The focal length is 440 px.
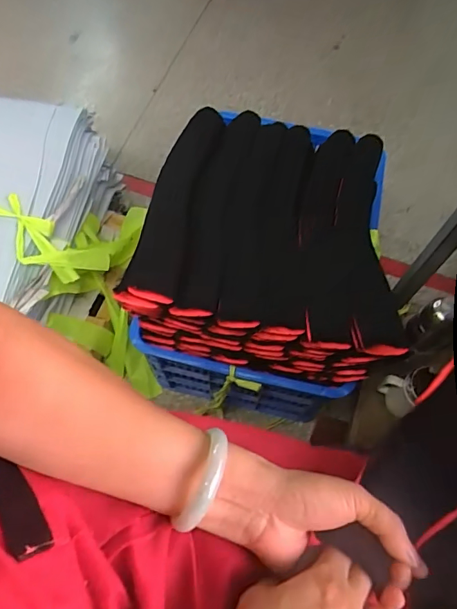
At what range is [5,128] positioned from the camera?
1.089 metres

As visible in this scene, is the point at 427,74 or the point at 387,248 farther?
the point at 427,74

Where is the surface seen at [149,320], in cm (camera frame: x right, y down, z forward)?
(-13.4, 2.8, 74.1)

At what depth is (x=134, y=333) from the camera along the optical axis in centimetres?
78.0

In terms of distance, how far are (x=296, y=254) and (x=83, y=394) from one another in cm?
80.8

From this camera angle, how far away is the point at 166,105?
150.5 cm

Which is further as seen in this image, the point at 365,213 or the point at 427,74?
the point at 427,74

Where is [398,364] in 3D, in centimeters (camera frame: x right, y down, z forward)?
(32.0, 11.2, 83.0)

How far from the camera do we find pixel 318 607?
262 mm

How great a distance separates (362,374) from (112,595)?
52.3 centimetres

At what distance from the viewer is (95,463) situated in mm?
284

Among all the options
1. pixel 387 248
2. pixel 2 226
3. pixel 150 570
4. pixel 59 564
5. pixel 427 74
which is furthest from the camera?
pixel 427 74

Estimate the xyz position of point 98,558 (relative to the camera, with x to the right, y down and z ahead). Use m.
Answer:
(-0.081, 0.159, 0.276)

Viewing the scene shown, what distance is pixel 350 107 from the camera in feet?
4.981

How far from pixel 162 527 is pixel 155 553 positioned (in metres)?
0.018

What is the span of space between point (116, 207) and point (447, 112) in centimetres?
123.4

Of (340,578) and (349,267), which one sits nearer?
(340,578)

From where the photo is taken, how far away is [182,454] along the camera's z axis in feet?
0.967

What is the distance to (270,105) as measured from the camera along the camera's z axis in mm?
1475

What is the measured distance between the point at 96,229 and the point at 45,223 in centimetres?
13.6

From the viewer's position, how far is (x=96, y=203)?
41.54 inches

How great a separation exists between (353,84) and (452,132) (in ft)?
1.404

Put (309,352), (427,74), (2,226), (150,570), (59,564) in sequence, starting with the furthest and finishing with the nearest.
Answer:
(427,74), (2,226), (309,352), (150,570), (59,564)
